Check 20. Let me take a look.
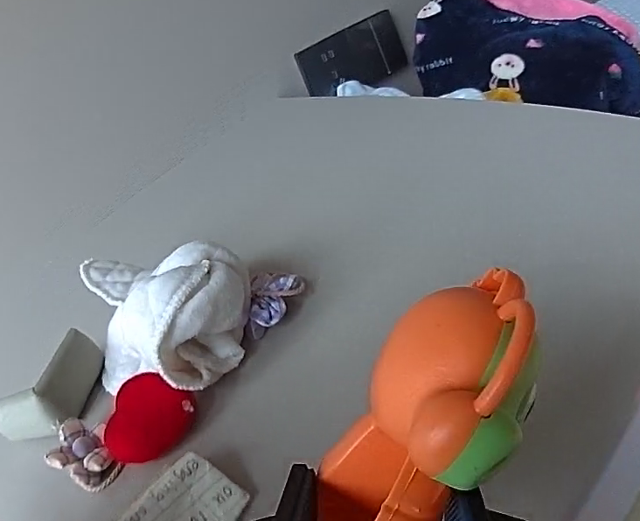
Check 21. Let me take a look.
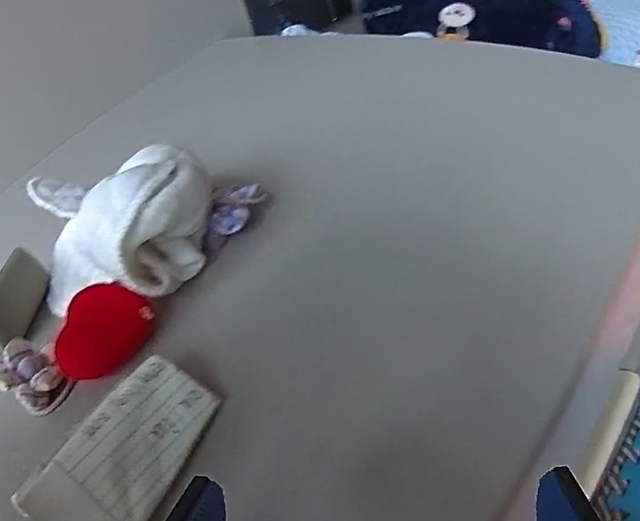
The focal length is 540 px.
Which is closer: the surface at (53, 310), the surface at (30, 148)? surface at (53, 310)
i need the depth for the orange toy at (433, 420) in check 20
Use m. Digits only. 0.087
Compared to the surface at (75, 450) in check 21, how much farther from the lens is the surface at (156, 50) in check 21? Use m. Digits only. 0.379
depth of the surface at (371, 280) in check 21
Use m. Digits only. 0.217
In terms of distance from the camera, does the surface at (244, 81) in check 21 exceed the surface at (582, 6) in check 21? nope
